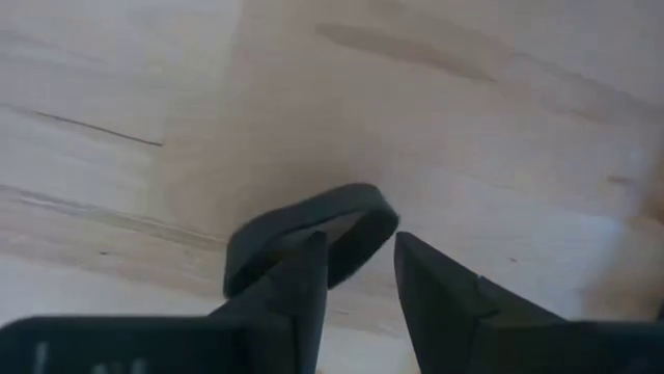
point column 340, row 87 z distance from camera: 11.3cm.
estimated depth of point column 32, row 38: 9.8cm.
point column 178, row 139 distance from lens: 11.1cm.
